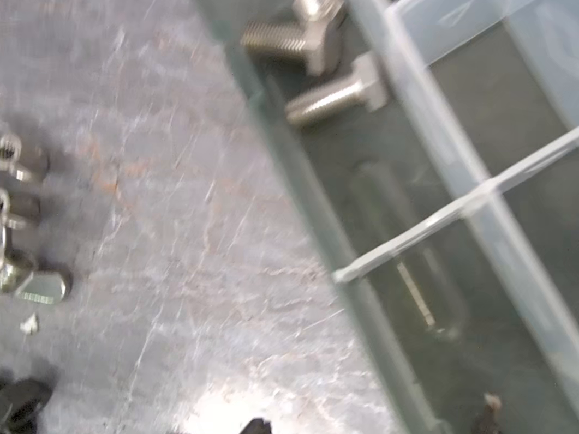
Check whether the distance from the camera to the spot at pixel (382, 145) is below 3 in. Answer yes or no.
No.
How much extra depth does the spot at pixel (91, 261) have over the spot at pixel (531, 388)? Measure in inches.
3 in.
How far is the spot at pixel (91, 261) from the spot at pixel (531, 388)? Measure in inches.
10 in.
